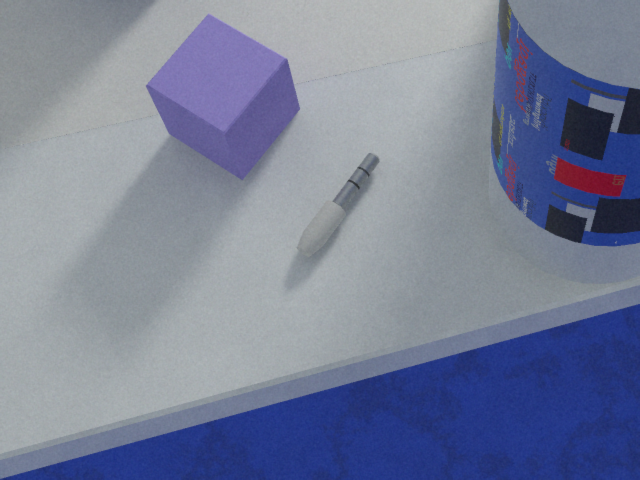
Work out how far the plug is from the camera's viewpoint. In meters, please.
0.475 m.
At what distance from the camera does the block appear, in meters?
0.465 m.
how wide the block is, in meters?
0.060 m.
